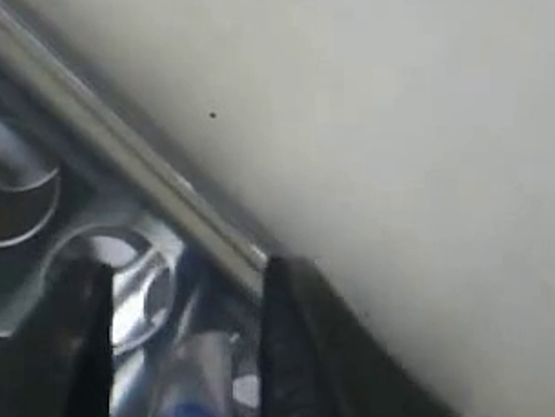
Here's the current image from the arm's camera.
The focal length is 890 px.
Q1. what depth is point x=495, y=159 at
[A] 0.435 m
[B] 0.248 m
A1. [B] 0.248 m

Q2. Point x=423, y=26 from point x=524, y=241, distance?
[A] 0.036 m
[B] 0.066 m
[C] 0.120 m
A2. [B] 0.066 m

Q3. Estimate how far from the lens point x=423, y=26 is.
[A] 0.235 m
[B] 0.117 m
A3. [A] 0.235 m

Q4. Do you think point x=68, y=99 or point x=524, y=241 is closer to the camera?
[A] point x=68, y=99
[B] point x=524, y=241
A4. [A] point x=68, y=99

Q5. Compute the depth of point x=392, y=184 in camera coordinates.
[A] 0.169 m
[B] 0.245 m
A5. [B] 0.245 m

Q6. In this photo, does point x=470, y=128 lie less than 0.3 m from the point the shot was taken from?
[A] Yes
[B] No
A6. [A] Yes

